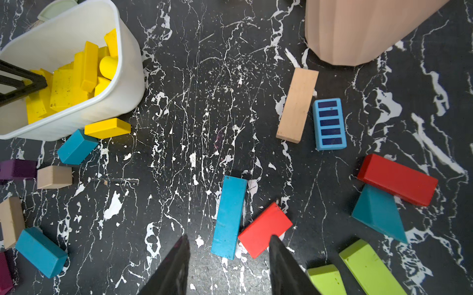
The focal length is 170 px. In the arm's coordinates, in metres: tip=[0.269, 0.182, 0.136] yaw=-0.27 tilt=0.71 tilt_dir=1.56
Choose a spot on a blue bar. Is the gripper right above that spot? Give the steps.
Blue bar: at (228, 216)
Going straight down, the gripper lands at: (251, 213)
Error right in the picture ≈ -0.026 m
Error up in the picture ≈ -0.003 m
Picture right, in the arm's axes = (cos(yaw), sin(yaw)) = (cos(-0.27), sin(-0.27)) = (0.964, -0.267)
Picture up, in the arm's axes = (-sin(yaw), cos(yaw)) = (0.267, 0.964)
Move = error right * picture right + error up * picture up = -0.026 * (0.964, -0.267) + (-0.003) * (0.267, 0.964) = (-0.026, 0.004) m
New position = tip + move = (0.269, 0.182) + (-0.026, 0.004) = (0.243, 0.186) m
Distance to move = sqrt((-0.026)^2 + 0.004^2) = 0.026 m
Lined up (within 0.02 m)? 0.026 >= 0.02, so no
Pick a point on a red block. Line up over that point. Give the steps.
Red block: at (263, 229)
Going straight down, the gripper lands at: (251, 213)
Error right in the picture ≈ 0.014 m
Error up in the picture ≈ -0.015 m
Picture right, in the arm's axes = (cos(yaw), sin(yaw)) = (cos(-0.27), sin(-0.27)) = (0.964, -0.267)
Picture up, in the arm's axes = (-sin(yaw), cos(yaw)) = (0.267, 0.964)
Move = error right * picture right + error up * picture up = 0.014 * (0.964, -0.267) + (-0.015) * (0.267, 0.964) = (0.009, -0.018) m
New position = tip + move = (0.269, 0.182) + (0.009, -0.018) = (0.278, 0.164) m
Distance to move = sqrt(0.009^2 + (-0.018)^2) = 0.02012 m
Lined up before the move (within 0.02 m)? 0.02012 >= 0.02, so no
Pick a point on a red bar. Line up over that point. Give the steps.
Red bar: at (398, 179)
Going straight down, the gripper lands at: (251, 213)
Error right in the picture ≈ 0.156 m
Error up in the picture ≈ 0.039 m
Picture right, in the arm's axes = (cos(yaw), sin(yaw)) = (cos(-0.27), sin(-0.27)) = (0.964, -0.267)
Picture up, in the arm's axes = (-sin(yaw), cos(yaw)) = (0.267, 0.964)
Move = error right * picture right + error up * picture up = 0.156 * (0.964, -0.267) + 0.039 * (0.267, 0.964) = (0.161, -0.004) m
New position = tip + move = (0.269, 0.182) + (0.161, -0.004) = (0.430, 0.178) m
Distance to move = sqrt(0.161^2 + (-0.004)^2) = 0.161 m
Lined up before the move (within 0.02 m)? 0.161 >= 0.02, so no
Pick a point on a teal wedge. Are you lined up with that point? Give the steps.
Teal wedge: at (378, 214)
Going straight down, the gripper lands at: (251, 213)
Error right in the picture ≈ 0.127 m
Error up in the picture ≈ 0.007 m
Picture right, in the arm's axes = (cos(yaw), sin(yaw)) = (cos(-0.27), sin(-0.27)) = (0.964, -0.267)
Picture up, in the arm's axes = (-sin(yaw), cos(yaw)) = (0.267, 0.964)
Move = error right * picture right + error up * picture up = 0.127 * (0.964, -0.267) + 0.007 * (0.267, 0.964) = (0.124, -0.027) m
New position = tip + move = (0.269, 0.182) + (0.124, -0.027) = (0.393, 0.155) m
Distance to move = sqrt(0.124^2 + (-0.027)^2) = 0.127 m
Lined up (within 0.02 m)? 0.127 >= 0.02, so no
